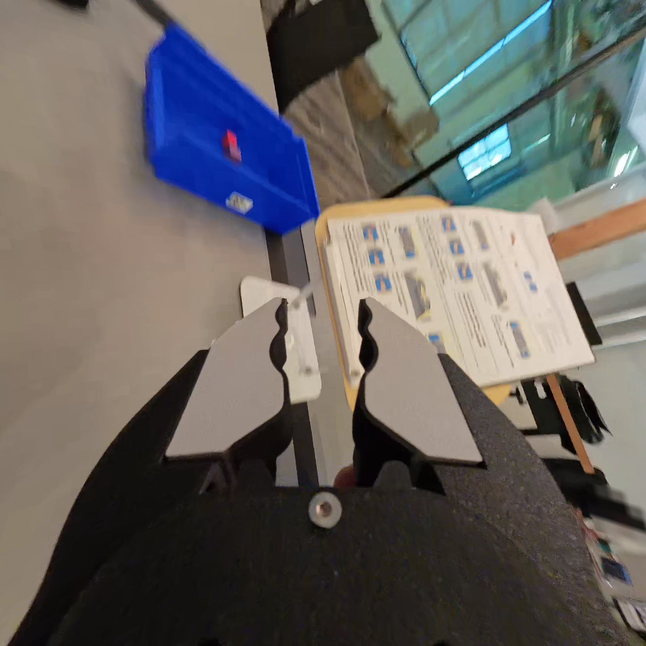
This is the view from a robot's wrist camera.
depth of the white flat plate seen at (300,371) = 51.6 centimetres
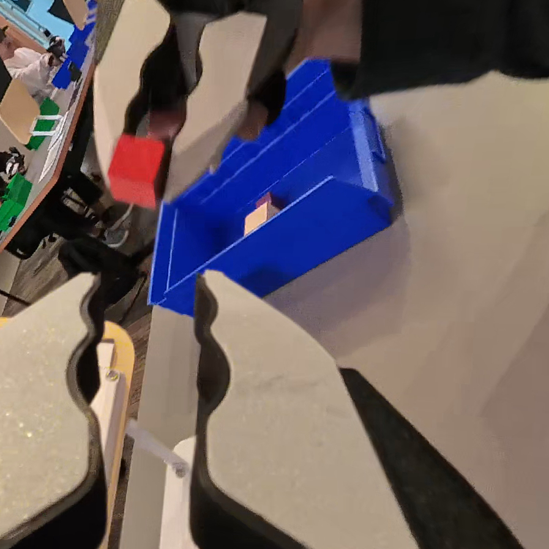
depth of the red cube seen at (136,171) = 20.1 centimetres
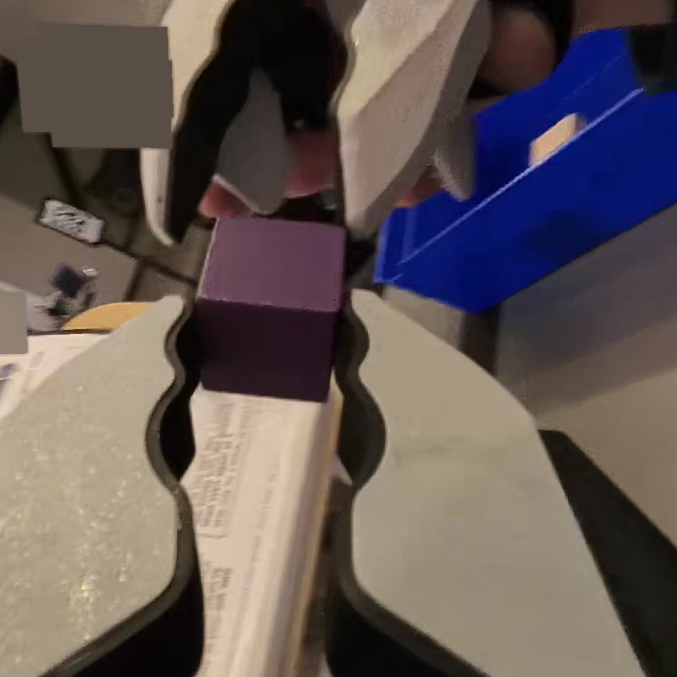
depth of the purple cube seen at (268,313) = 11.7 centimetres
